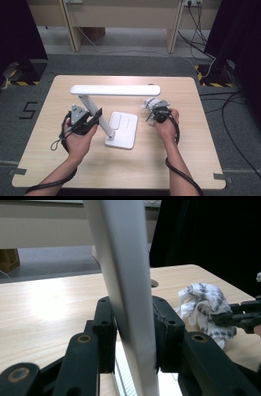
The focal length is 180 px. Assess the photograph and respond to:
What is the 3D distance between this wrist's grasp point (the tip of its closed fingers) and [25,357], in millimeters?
229

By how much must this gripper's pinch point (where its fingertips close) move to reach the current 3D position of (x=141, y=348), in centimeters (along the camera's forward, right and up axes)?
(-4.3, 0.4, -1.3)

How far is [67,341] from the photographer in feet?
0.965

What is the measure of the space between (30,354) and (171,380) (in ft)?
0.700

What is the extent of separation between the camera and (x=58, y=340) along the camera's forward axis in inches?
11.50

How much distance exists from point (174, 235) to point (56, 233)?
3.233ft

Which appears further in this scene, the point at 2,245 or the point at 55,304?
the point at 2,245

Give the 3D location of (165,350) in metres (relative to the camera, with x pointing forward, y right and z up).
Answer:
(0.078, 0.015, -0.023)

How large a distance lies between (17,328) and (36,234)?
52.97 inches

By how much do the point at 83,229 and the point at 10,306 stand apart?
1350 millimetres

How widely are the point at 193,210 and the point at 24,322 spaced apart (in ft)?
4.665

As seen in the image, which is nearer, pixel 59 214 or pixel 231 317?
pixel 231 317

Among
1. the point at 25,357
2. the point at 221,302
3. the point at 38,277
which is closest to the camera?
the point at 25,357

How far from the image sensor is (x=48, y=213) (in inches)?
52.15

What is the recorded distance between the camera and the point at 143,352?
0.072 meters

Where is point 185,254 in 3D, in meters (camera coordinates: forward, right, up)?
(1.525, 0.458, 0.360)

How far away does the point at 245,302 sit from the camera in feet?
1.027

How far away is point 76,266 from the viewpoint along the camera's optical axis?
1985 millimetres

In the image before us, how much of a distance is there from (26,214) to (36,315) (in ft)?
4.229

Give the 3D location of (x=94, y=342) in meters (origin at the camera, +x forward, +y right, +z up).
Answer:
(0.067, -0.014, -0.017)

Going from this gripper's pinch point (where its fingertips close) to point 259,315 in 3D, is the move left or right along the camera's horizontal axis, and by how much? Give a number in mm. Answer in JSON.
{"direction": "right", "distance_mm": 178}

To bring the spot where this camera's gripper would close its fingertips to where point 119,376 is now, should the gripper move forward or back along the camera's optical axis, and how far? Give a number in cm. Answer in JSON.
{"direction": "forward", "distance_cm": 12.2}

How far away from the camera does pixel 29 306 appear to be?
0.350 metres

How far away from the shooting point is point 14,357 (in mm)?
252

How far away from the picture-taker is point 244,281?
118.2cm

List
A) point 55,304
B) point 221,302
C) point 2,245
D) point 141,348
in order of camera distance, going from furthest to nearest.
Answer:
1. point 2,245
2. point 55,304
3. point 221,302
4. point 141,348

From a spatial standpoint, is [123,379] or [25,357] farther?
[25,357]
